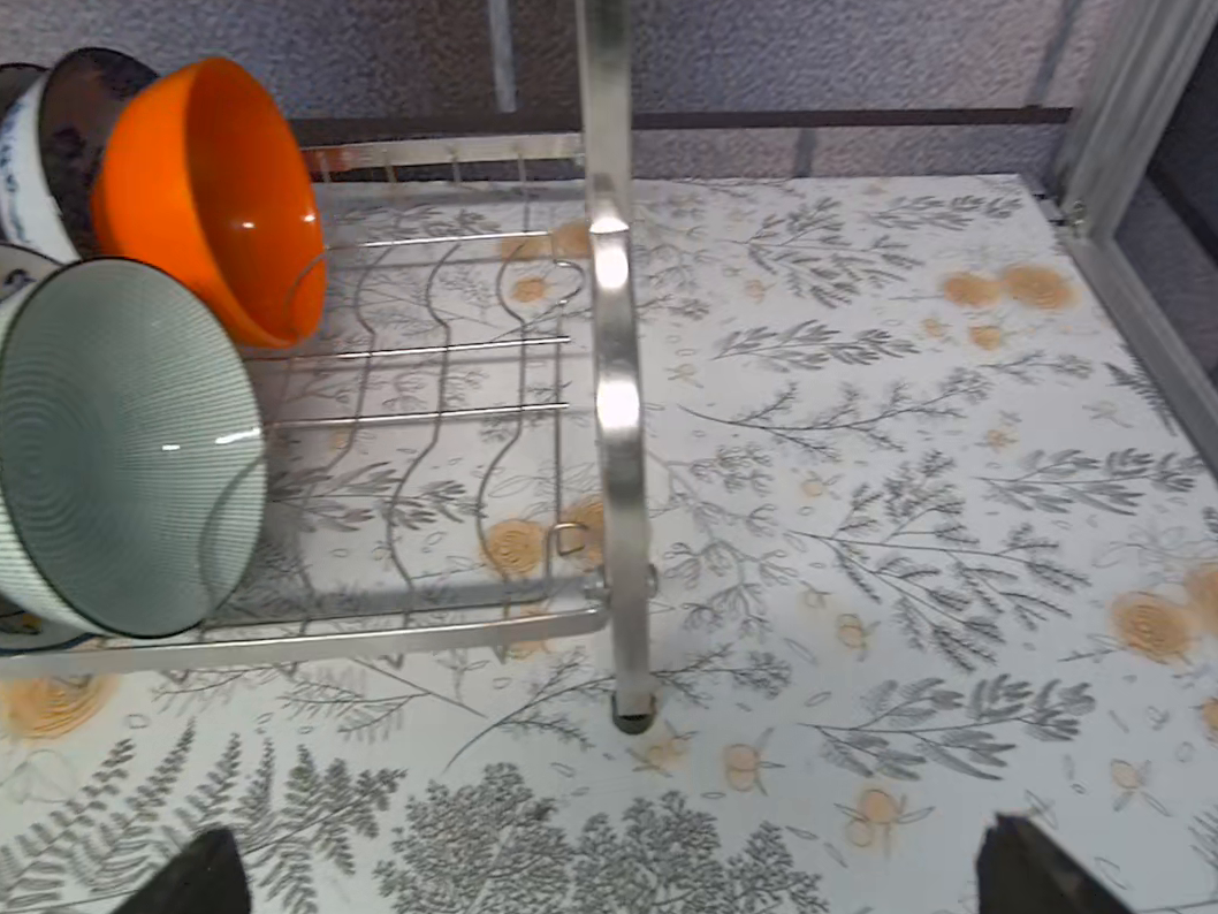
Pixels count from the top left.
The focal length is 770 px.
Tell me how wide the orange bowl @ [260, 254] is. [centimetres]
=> Roughly 10.5 cm.
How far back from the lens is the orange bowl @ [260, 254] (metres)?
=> About 0.361 m from the camera.
